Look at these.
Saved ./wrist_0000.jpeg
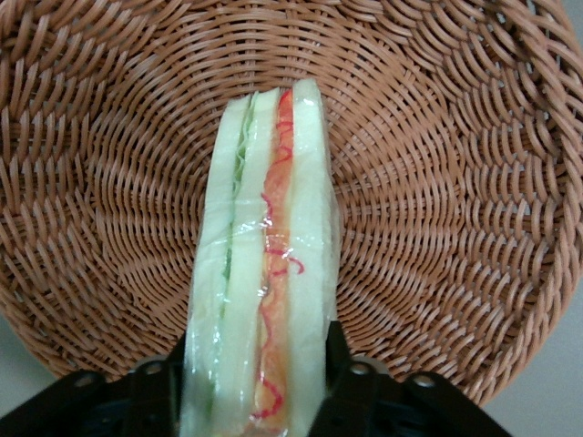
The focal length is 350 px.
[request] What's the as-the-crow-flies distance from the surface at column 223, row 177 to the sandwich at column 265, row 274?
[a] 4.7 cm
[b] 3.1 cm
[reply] a
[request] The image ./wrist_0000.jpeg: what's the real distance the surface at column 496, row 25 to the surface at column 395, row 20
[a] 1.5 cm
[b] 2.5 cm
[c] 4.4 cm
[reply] c
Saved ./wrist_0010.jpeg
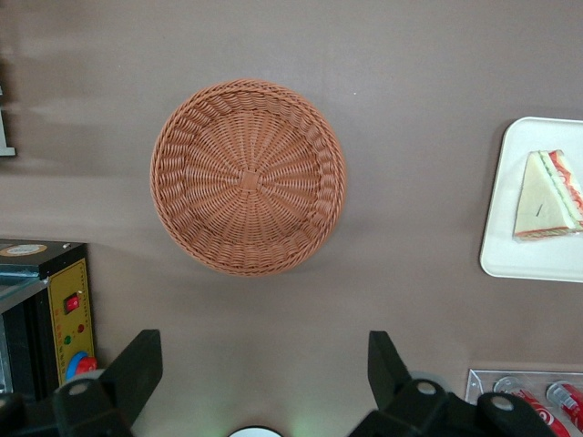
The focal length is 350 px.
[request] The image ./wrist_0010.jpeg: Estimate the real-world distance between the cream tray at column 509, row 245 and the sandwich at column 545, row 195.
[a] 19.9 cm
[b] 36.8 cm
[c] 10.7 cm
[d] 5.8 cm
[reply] c
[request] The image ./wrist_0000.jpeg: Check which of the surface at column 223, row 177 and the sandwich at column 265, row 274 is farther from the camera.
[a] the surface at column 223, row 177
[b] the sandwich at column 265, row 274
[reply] a
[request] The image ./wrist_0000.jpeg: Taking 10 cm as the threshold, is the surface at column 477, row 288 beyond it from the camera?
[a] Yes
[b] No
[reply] a
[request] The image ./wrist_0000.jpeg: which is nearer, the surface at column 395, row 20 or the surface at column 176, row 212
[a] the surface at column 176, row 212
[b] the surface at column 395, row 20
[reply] b
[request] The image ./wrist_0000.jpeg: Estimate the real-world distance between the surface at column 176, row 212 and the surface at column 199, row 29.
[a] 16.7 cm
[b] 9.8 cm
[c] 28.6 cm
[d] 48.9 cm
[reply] b
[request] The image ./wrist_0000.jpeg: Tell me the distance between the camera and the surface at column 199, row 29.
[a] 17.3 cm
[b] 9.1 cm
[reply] a
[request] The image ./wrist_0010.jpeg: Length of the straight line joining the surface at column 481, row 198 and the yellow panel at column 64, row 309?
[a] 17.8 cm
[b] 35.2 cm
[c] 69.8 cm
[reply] c
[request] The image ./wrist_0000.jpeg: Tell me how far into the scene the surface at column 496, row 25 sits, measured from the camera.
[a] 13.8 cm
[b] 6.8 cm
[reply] a
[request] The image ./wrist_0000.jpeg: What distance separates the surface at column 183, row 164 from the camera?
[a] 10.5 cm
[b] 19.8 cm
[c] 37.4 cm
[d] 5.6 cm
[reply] b
